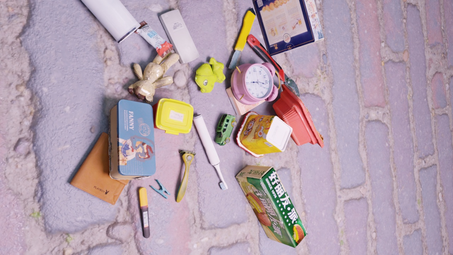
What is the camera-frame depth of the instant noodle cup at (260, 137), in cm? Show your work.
Edges: (240, 126), (287, 144)
True size parallel to the image plane ≈ 14.2 cm
Size in pixels = √((287 - 240)² + (144 - 126)²) = 50 px
Focal length ≈ 320 px
Distance = focal length × true size / size in pixels = 320 × 14.2 / 50 = 90.9 cm
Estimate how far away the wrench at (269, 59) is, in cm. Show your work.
Edges: (247, 36), (300, 94)
True size parallel to the image plane ≈ 24.4 cm
Size in pixels = √((300 - 247)² + (94 - 36)²) = 79 px
Distance = focal length × true size / size in pixels = 320 × 24.4 / 79 = 98.8 cm
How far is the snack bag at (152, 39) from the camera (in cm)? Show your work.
Edges: (140, 23), (170, 52)
True size parallel to the image plane ≈ 10.2 cm
Size in pixels = √((170 - 140)² + (52 - 23)²) = 42 px
Distance = focal length × true size / size in pixels = 320 × 10.2 / 42 = 77.7 cm
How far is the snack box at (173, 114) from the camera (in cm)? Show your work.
Edges: (153, 115), (193, 115)
True size parallel to the image plane ≈ 9.6 cm
Size in pixels = 193 - 153 = 40 px
Distance = focal length × true size / size in pixels = 320 × 9.6 / 40 = 76.8 cm
